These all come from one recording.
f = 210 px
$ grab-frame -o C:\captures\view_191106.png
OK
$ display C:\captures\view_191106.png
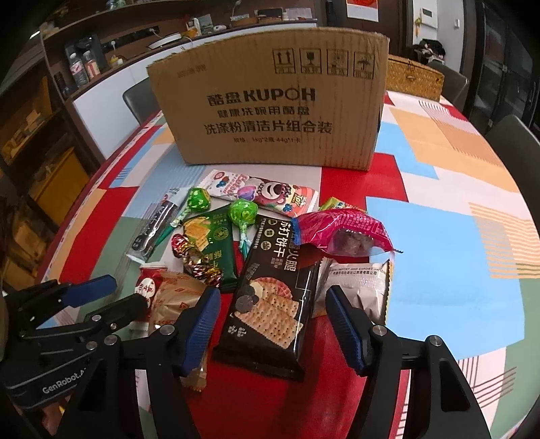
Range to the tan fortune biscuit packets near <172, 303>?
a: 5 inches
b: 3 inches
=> a
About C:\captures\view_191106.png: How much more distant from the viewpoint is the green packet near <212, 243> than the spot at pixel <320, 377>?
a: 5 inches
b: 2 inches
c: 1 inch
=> b
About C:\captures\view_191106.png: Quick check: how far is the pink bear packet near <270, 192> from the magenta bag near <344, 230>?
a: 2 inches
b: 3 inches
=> b
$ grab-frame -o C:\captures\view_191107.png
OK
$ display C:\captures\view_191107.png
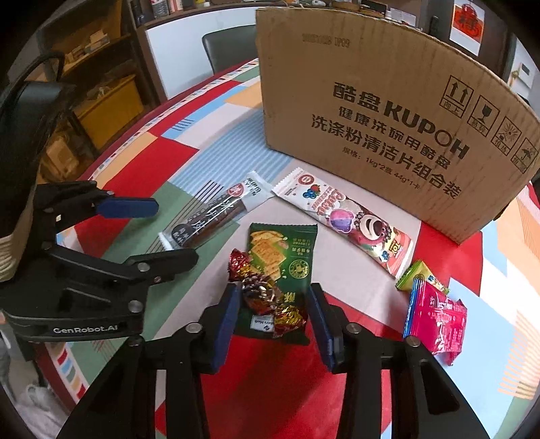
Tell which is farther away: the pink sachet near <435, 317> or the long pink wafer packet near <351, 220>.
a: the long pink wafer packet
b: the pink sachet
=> a
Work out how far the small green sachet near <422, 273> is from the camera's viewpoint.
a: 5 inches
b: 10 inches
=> a
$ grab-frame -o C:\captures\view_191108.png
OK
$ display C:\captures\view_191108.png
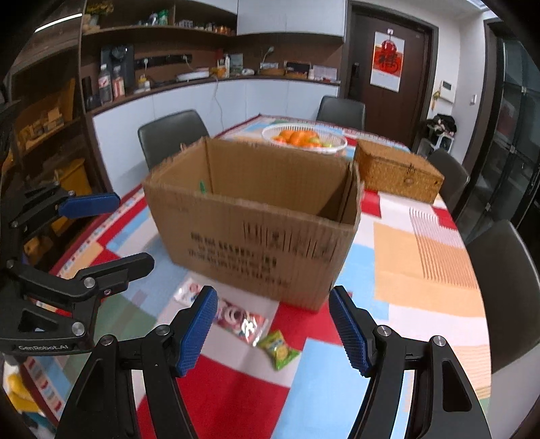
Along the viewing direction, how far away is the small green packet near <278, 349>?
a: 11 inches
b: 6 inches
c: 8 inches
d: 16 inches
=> c
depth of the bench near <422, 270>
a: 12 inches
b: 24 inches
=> a
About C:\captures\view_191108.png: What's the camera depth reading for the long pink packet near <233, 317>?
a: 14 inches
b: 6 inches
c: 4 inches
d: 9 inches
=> d
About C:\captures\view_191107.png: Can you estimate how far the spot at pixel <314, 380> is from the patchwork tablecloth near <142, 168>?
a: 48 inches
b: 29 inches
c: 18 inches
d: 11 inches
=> d
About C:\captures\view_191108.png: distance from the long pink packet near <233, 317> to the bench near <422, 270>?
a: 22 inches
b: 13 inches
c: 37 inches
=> b
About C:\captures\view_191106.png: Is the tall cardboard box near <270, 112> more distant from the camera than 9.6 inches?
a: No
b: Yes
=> a
